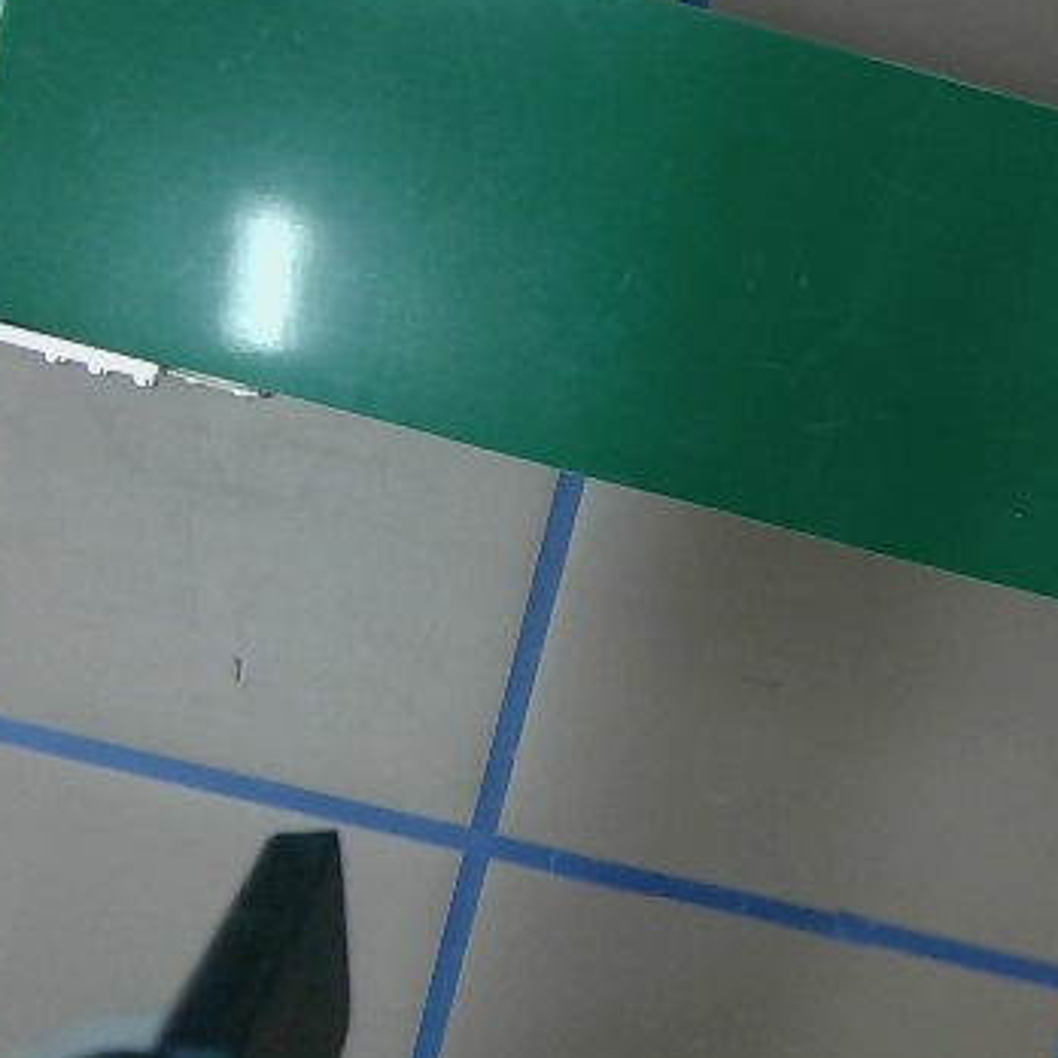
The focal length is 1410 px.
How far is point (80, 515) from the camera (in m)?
0.518
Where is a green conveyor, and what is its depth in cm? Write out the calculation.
Location: (296, 147)
Edge pixels: (761, 518), (880, 62)
Apparent span = √((880 - 761)² + (518 - 62)²) = 471 px
Real span ≈ 14.6 cm
Depth = focal length · real span / apparent span = 1410 · 14.6 / 471 = 43.7 cm
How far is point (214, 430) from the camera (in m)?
0.514
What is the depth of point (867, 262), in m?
0.435
